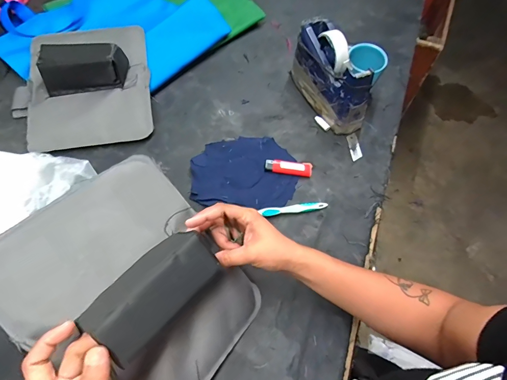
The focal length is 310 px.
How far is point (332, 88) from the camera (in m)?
0.567
